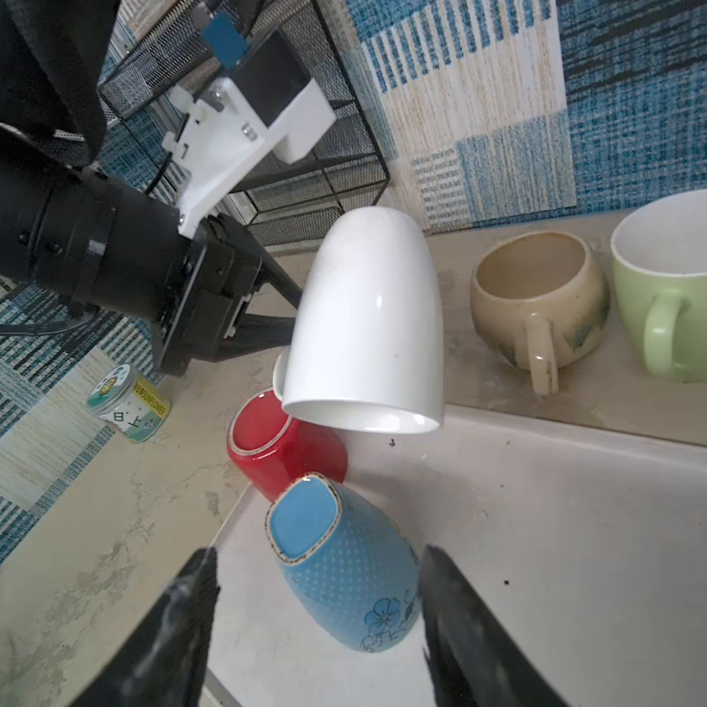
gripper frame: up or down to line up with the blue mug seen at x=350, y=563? down
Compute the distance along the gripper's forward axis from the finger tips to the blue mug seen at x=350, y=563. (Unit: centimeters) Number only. 9.7
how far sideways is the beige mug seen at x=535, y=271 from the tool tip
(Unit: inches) 7.5 to the right
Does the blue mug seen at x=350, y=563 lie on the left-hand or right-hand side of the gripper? right
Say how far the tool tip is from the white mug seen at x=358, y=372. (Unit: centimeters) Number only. 9.3
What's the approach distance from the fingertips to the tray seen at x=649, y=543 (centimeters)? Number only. 10.3
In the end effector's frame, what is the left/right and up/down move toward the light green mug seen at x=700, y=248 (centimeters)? 26.6 to the right and 2.3 up
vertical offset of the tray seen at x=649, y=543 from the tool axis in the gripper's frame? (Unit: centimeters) 11.5 down
